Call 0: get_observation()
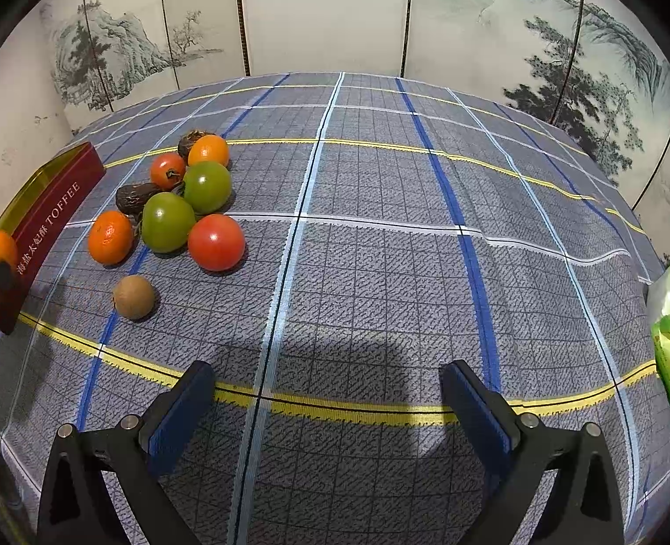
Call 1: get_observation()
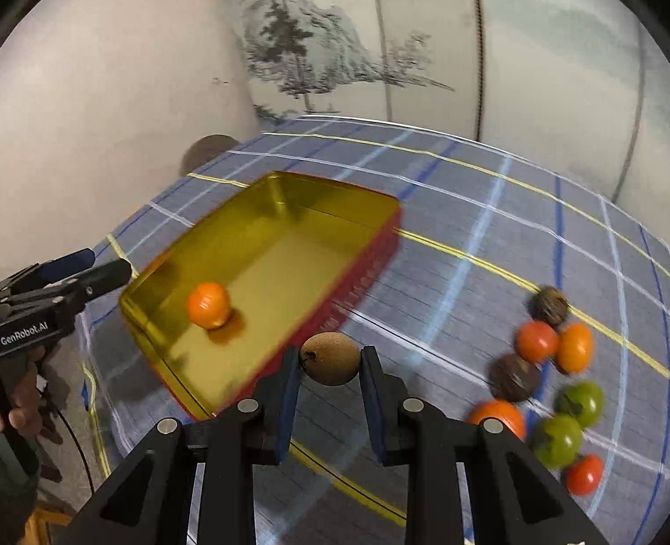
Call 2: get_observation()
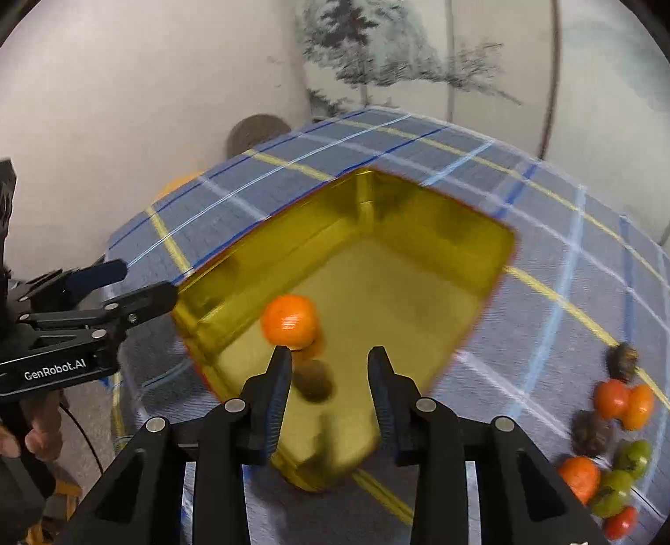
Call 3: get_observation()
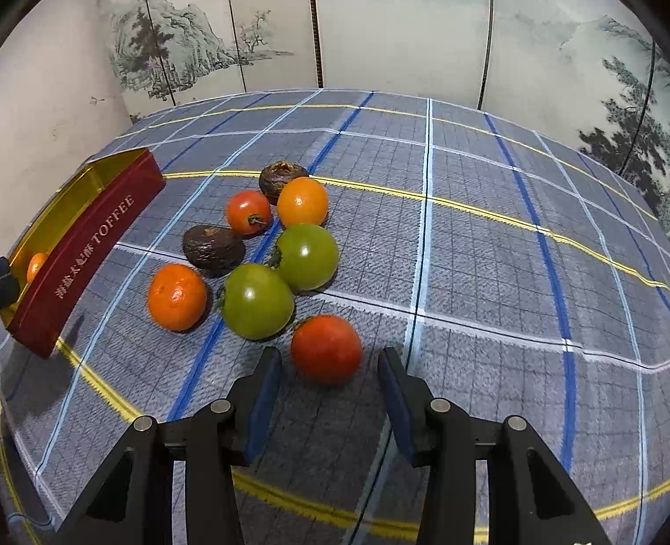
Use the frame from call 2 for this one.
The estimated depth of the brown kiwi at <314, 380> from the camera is 176 mm.
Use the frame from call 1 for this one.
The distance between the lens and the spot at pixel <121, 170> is 1098 mm.
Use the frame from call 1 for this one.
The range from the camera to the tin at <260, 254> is 281 mm.
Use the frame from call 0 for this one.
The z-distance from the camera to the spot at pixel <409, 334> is 122 mm.
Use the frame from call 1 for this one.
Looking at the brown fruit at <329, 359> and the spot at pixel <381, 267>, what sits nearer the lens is the brown fruit at <329, 359>.
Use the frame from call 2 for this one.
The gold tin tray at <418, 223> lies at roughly 270 mm from the camera.
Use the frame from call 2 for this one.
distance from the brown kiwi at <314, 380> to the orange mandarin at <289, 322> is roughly 44 mm
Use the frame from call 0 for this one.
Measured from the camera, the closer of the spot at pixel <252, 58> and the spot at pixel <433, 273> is the spot at pixel <433, 273>.
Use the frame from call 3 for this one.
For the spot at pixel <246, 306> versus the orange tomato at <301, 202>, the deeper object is the orange tomato at <301, 202>.
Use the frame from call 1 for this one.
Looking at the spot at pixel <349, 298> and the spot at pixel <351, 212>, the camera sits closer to the spot at pixel <349, 298>.
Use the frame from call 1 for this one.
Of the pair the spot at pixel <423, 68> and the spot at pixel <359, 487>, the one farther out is the spot at pixel <423, 68>.
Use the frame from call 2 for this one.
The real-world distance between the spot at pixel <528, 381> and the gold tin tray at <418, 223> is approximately 185 mm.
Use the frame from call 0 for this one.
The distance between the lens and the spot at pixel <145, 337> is 116 mm.
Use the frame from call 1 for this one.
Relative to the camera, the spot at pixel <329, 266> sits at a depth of 255 mm.
